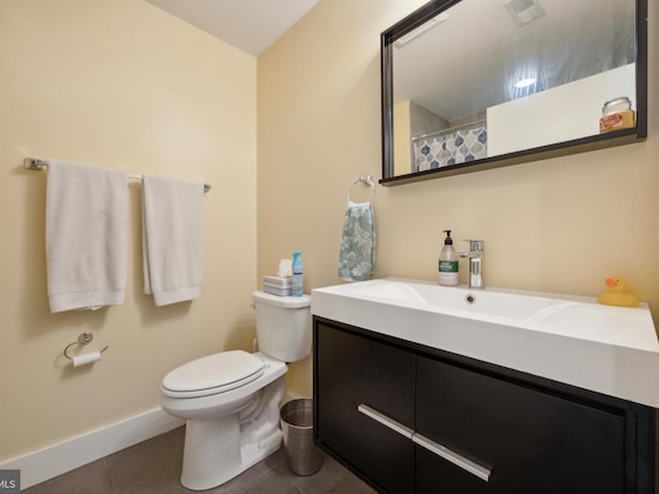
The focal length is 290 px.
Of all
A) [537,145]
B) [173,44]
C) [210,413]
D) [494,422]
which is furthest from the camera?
[173,44]

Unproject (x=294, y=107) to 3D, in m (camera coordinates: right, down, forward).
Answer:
(-0.21, -0.83, 1.71)

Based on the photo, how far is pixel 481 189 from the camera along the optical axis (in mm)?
1022

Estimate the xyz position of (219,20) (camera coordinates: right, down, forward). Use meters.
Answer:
(-0.64, -1.31, 1.63)

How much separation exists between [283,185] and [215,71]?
0.84 m

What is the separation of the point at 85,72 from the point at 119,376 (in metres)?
1.50

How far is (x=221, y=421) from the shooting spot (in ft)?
3.98

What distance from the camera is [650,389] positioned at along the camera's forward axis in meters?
0.46

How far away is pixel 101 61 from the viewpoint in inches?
53.6

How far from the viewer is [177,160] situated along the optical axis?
1.61 m

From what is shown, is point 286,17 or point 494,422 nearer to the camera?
point 494,422

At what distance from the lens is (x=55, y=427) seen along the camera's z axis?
124 cm

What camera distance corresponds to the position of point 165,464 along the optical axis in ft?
4.27

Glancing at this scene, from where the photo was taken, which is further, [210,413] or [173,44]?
[173,44]

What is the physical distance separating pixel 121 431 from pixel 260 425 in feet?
2.29

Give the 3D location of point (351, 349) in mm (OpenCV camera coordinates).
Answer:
(62, 310, 880)

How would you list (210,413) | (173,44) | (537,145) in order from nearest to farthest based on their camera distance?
(537,145) → (210,413) → (173,44)

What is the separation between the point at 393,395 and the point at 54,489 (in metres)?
1.49

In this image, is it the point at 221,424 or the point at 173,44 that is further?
the point at 173,44

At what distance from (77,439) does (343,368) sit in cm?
135

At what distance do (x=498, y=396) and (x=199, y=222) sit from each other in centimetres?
156

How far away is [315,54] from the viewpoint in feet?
5.19

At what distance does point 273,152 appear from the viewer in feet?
6.06
